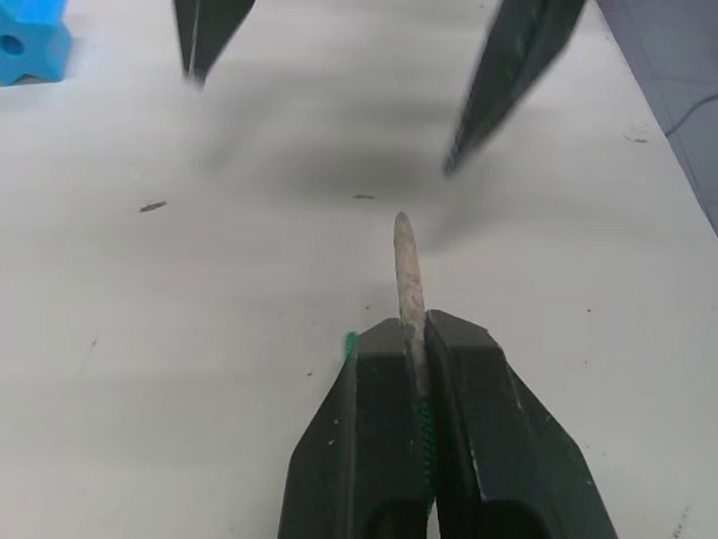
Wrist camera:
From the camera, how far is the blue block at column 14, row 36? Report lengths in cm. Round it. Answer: Approximately 19 cm.
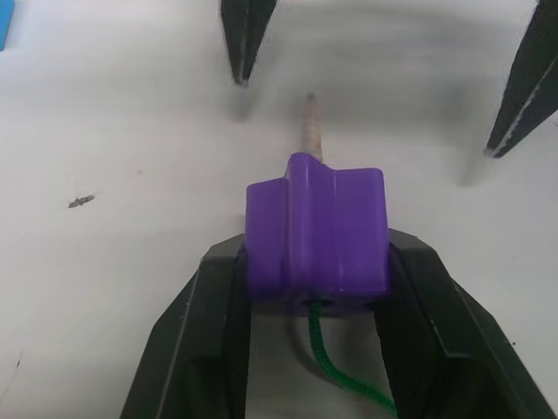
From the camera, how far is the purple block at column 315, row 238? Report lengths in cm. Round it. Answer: Approximately 7 cm.
